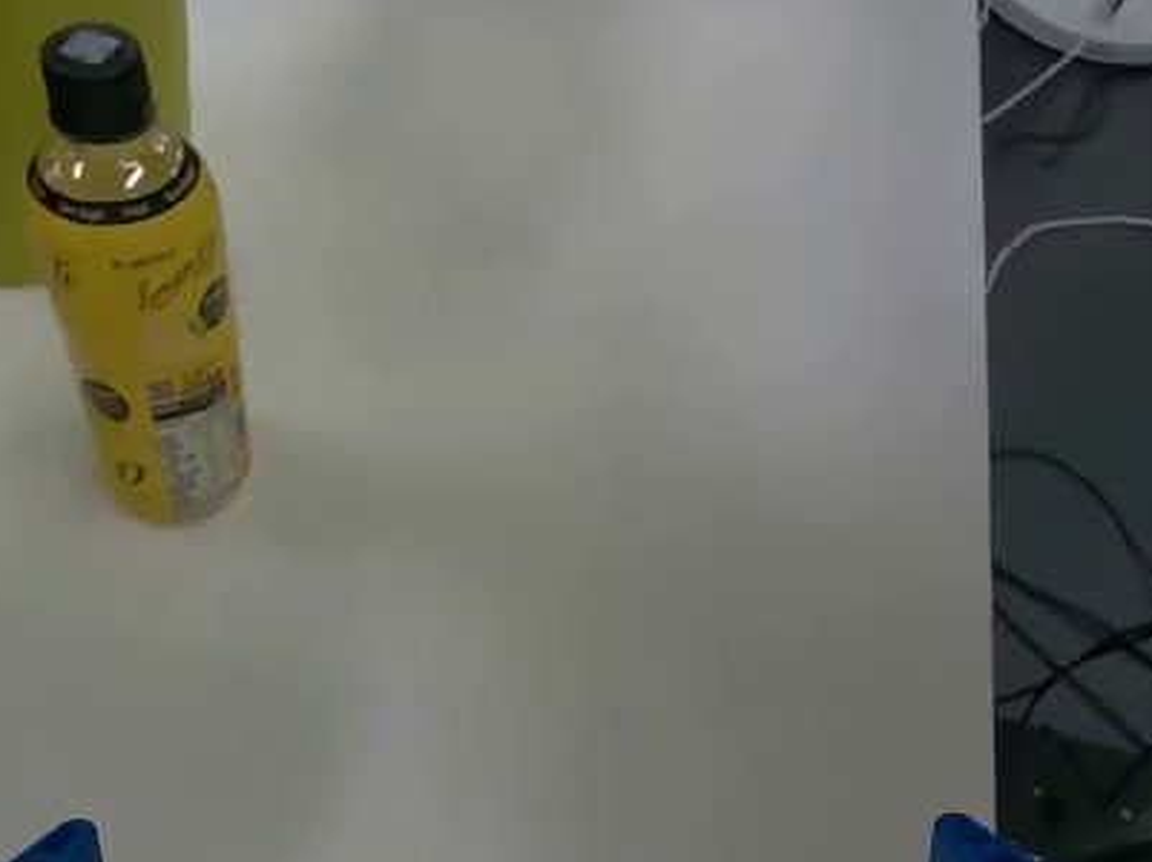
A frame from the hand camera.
Query: Give me the depth of the bottle.
Result: 389 mm
Query: How wide is the bottle, so I know how far to open the claw?
Result: 60 mm
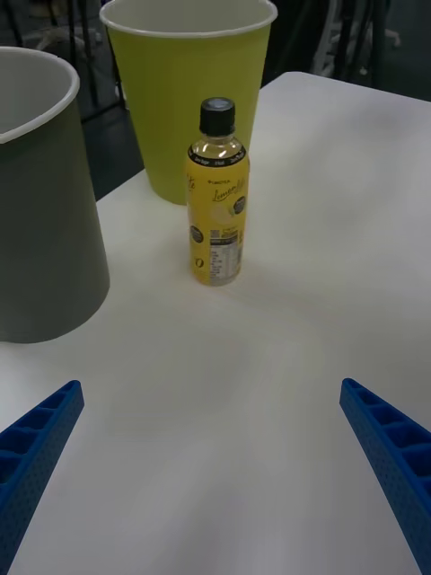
Query: Give me the depth of the bottle.
Result: 329 mm
